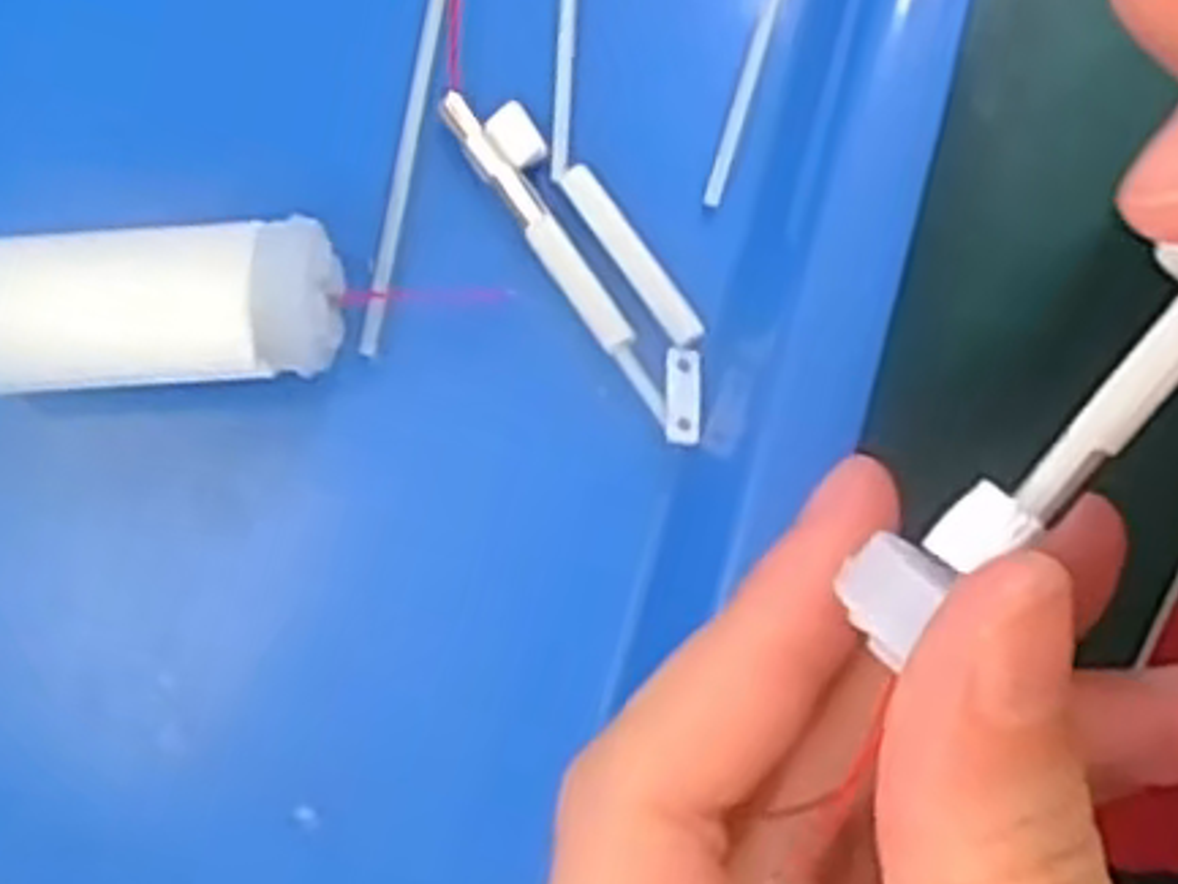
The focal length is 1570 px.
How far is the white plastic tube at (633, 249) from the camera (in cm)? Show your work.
Edges: (566, 168), (695, 345)
True span ~ 3.1 cm
Apparent span = sqrt((695 - 566)**2 + (345 - 168)**2) = 219 px
Distance = focal length * true span / apparent span = 1570 * 3.1 / 219 = 22.2 cm
